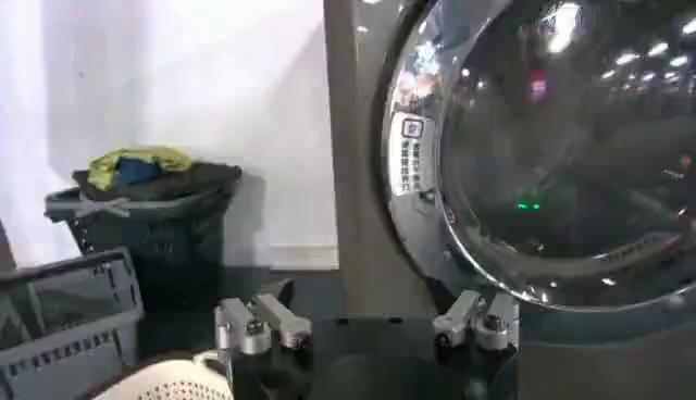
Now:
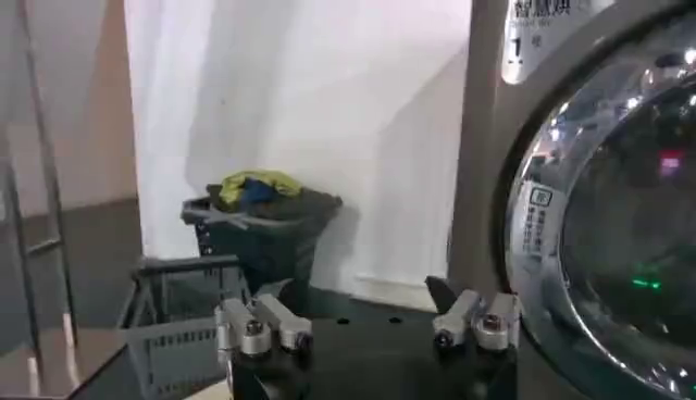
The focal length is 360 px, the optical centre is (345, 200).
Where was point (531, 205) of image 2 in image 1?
[404, 139]
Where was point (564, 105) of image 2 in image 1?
[422, 25]
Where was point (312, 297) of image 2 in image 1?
[227, 276]
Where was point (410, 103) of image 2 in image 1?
[298, 56]
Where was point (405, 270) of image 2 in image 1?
[320, 232]
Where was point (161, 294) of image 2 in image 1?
[31, 304]
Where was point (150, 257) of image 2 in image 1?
[27, 267]
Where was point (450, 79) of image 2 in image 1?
hidden
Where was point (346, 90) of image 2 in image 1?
[226, 47]
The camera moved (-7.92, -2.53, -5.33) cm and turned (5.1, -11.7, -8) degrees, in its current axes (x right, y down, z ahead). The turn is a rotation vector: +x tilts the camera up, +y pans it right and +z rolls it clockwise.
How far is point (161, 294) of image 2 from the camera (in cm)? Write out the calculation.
Match in image 1: (31, 304)
Lens distortion: small
Without the rotation = (31, 304) rotated by (-5.1, 11.7, 8) degrees = (125, 287)
Shift in x = 125 - 161 = -36 px
Pixels from centre = 125 - 345 = -220 px
Depth = (focal length * move right - pixels from centre * move ahead) / shift = (360 * (-7.92) - (-220) * (-5.33)) / (-36) = (-2851.2 - 1172.6) / (-36) = -4023.8 / (-36) = 111.8 cm
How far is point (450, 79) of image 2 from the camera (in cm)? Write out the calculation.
Match in image 1: hidden, so can't triangulate
Estimated depth ~ 118.3 cm
